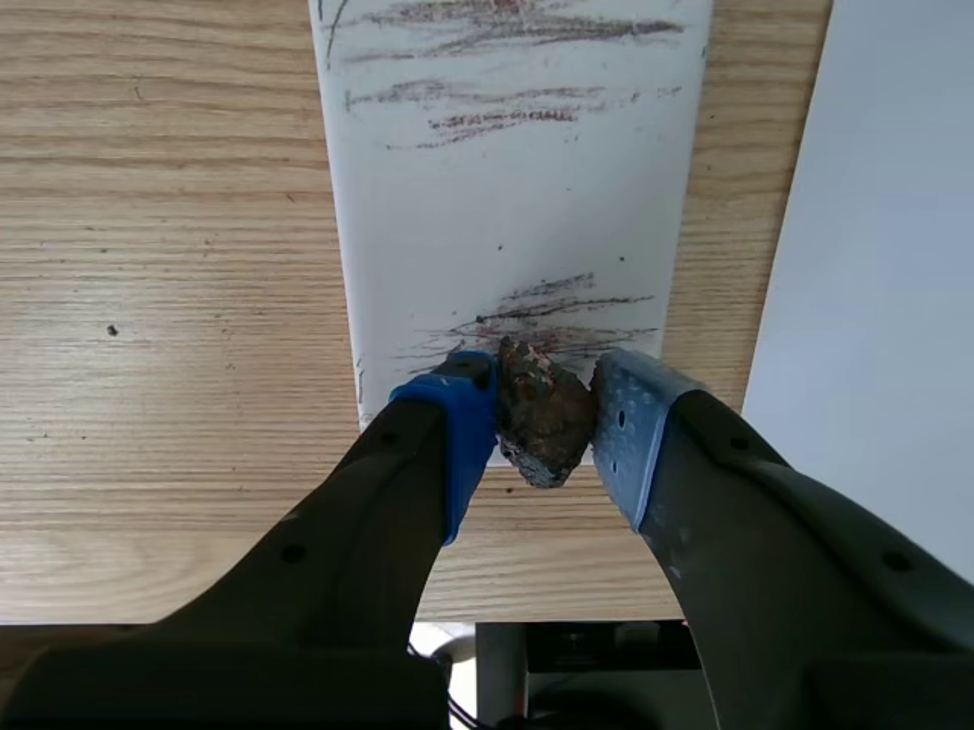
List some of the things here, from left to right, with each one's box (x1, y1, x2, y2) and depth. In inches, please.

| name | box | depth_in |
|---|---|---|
| white paper sheet | [310, 0, 712, 427] | 3.8 |
| white paper sheet | [744, 0, 974, 581] | 5.2 |

